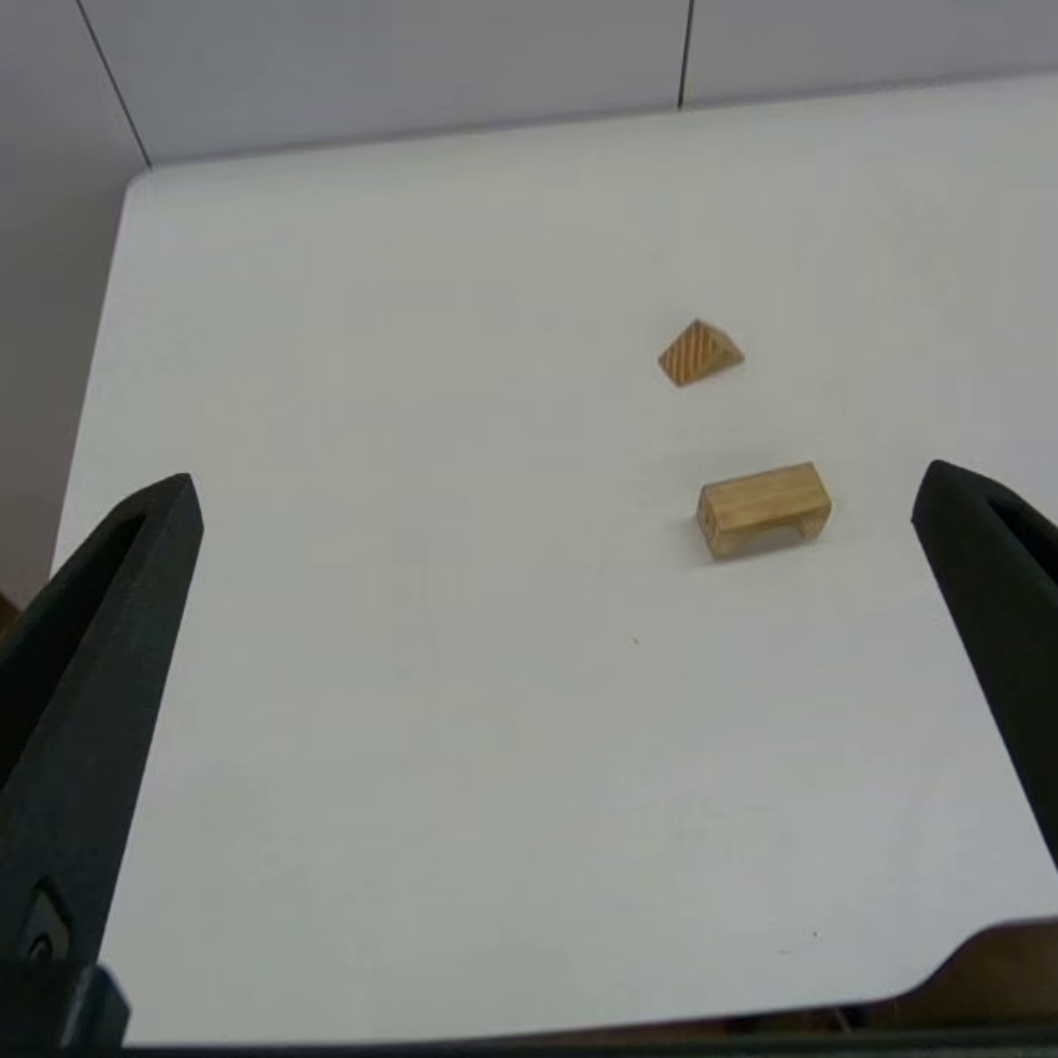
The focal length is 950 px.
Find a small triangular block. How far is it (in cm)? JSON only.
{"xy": [698, 354], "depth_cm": 56.2}
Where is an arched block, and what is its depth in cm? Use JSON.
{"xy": [763, 509], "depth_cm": 48.0}
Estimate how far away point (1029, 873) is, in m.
0.41
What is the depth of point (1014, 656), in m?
0.10
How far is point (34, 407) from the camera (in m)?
0.93
